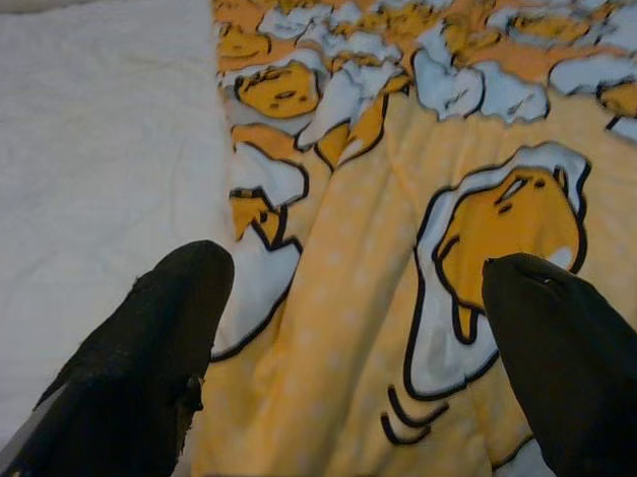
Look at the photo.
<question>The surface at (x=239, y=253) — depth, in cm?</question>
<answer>That's 32.8 cm.</answer>
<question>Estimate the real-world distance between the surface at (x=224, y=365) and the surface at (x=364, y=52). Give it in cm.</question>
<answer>Roughly 51.7 cm in a straight line.</answer>
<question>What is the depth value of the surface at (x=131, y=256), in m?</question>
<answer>Approximately 0.367 m.</answer>
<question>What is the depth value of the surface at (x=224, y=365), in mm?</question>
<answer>The depth is 270 mm.</answer>
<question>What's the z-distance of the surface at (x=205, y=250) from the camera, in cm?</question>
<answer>9.3 cm.</answer>
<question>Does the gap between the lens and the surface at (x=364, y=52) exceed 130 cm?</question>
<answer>No</answer>
